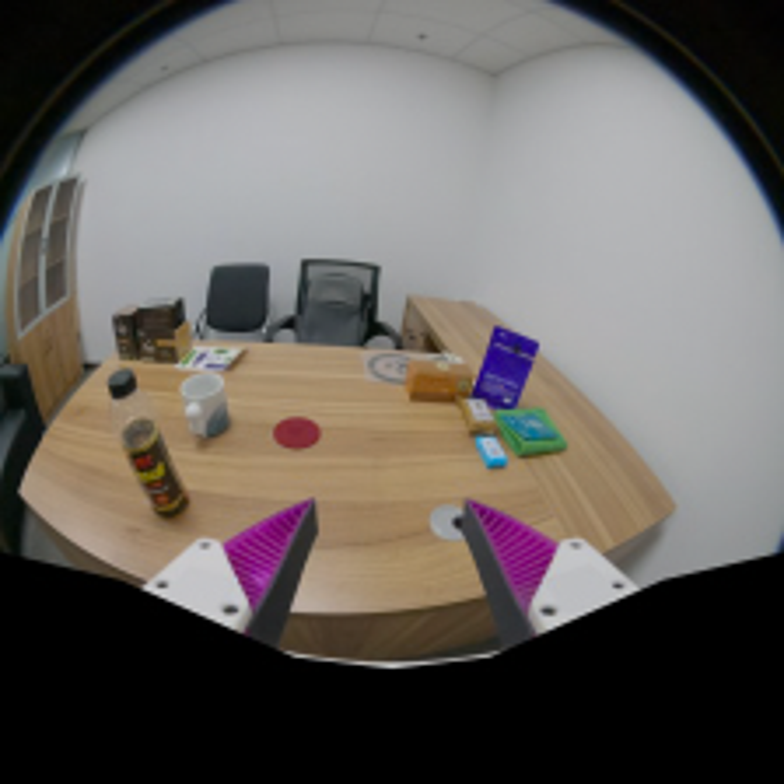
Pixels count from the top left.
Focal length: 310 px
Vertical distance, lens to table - 388 mm
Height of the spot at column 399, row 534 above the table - 0 mm
